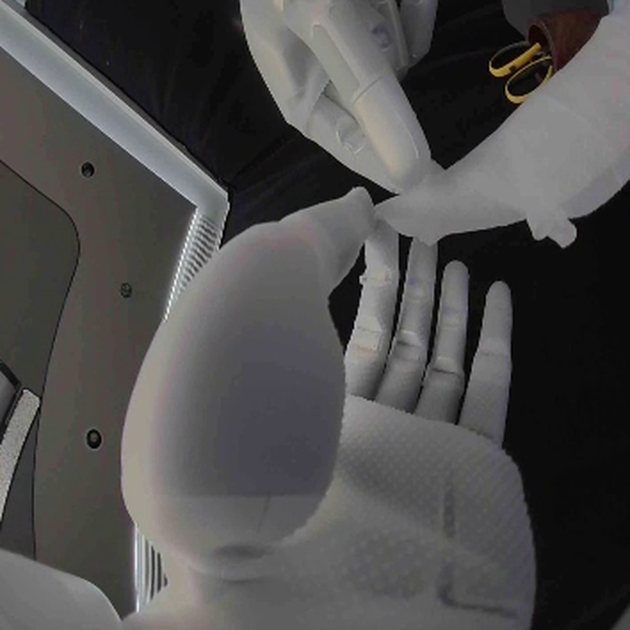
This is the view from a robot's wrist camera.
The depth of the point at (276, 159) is one thousand one hundred seventy-five millimetres.
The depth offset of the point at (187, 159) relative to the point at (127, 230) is two hundred fifty-nine millimetres.
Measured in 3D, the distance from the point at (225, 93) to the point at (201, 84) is one hundred twenty-six millimetres.
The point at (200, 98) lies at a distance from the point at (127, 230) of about six hundred fifty millimetres.
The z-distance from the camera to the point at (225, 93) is nine hundred sixteen millimetres.
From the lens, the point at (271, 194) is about one thousand one hundred forty-five millimetres away.
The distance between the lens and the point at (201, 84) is eight hundred seventy-one millimetres.
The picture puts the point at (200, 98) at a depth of nine hundred thirty-five millimetres.
